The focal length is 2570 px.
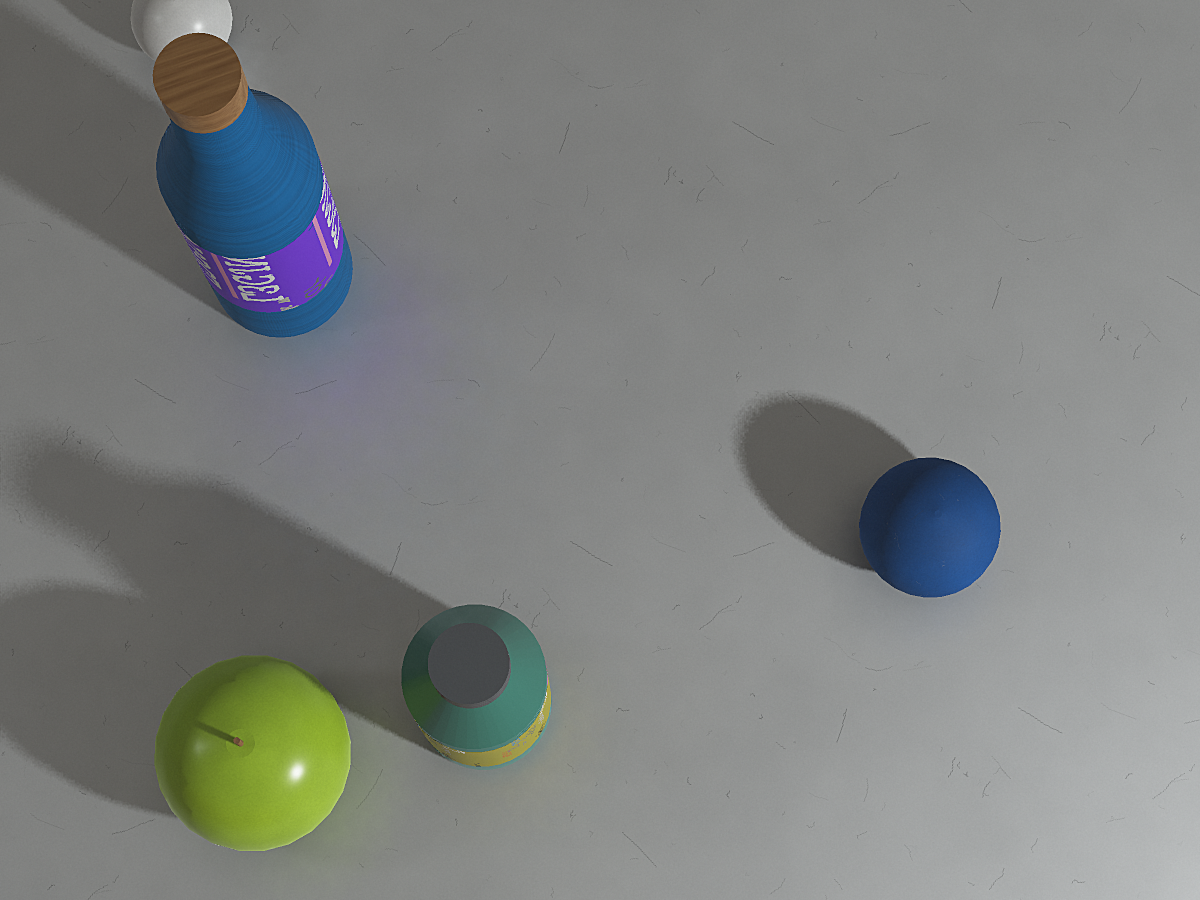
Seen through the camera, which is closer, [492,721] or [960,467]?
[492,721]

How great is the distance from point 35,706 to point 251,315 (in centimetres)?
18.3

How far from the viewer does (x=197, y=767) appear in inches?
38.72

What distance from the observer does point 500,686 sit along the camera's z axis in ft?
3.079

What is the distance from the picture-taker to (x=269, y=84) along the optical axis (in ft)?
3.656

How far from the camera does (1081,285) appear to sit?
1.093 metres

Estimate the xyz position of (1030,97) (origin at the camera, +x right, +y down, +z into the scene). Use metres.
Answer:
(0.186, -0.152, 1.111)

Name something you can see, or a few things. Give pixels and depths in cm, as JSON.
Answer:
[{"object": "ball", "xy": [929, 527], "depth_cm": 101.4}]

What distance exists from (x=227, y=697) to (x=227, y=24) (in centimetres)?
29.5

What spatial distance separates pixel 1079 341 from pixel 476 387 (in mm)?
255

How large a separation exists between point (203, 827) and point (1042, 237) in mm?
428

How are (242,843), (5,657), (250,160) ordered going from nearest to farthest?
(250,160) → (242,843) → (5,657)

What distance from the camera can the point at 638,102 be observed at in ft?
3.648

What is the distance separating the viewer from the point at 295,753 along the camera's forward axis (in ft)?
3.233

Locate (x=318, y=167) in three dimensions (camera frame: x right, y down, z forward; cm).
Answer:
(-10.6, -10.6, 96.9)

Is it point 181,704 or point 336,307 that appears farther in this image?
point 336,307

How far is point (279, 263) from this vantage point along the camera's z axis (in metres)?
0.992

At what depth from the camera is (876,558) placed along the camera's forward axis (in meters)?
1.030
